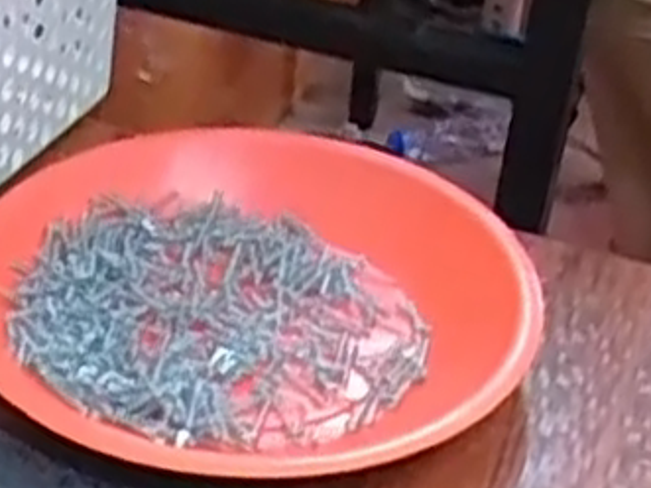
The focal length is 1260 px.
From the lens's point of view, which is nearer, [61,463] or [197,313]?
[61,463]

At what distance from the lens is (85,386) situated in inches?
15.41

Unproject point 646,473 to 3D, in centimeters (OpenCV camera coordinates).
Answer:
(10.3, 7.4, 40.9)

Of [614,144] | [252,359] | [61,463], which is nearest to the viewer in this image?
[61,463]

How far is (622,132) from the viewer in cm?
98.0

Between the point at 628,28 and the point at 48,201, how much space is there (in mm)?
501

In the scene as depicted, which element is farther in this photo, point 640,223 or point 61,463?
point 640,223

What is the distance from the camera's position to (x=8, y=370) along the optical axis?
38.9 cm

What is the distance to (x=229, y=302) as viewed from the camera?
44.3 cm

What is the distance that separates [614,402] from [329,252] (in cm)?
11.6

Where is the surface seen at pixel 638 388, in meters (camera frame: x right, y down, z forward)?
(0.108, 0.050, 0.443)

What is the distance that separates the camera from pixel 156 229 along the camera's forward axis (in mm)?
473

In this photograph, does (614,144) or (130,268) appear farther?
(614,144)

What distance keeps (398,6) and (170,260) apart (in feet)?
0.918

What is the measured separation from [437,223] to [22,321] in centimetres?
15.7

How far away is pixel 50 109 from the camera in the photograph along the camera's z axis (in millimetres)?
518

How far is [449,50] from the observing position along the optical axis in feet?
2.286

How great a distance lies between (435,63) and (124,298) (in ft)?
1.070

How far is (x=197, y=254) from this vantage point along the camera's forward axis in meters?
0.466

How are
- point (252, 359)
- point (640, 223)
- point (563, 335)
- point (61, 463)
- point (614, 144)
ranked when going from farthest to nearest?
point (640, 223), point (614, 144), point (563, 335), point (252, 359), point (61, 463)

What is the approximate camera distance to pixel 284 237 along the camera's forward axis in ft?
1.556

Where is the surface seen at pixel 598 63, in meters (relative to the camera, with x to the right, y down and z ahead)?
(0.190, -0.125, 0.898)

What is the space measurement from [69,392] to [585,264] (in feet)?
0.692
